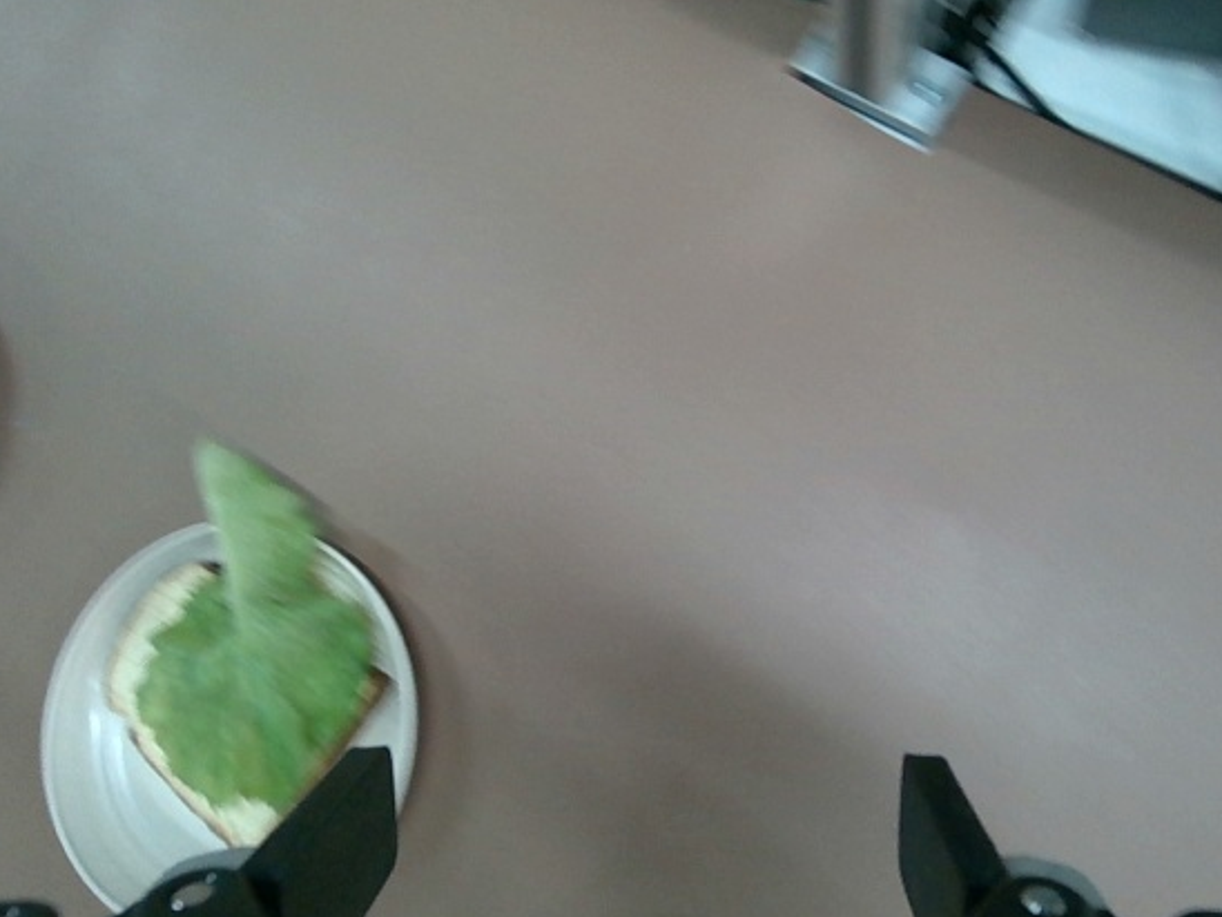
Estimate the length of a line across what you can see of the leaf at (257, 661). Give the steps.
Physical size ≈ 15.6 cm
Edges: (223, 803), (299, 495)
Size in the image = sqrt((299 - 223)^2 + (803 - 495)^2) = 317 px
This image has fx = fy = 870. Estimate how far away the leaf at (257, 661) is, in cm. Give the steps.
Depth = focal length * physical size / size in the image = 870 * 15.6 / 317 = 42.8 cm
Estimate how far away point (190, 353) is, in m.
0.49
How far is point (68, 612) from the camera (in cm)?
47.0
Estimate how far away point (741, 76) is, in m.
0.47
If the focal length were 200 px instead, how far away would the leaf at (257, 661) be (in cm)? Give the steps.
Depth = focal length * physical size / size in the image = 200 * 15.6 / 317 = 9.8 cm
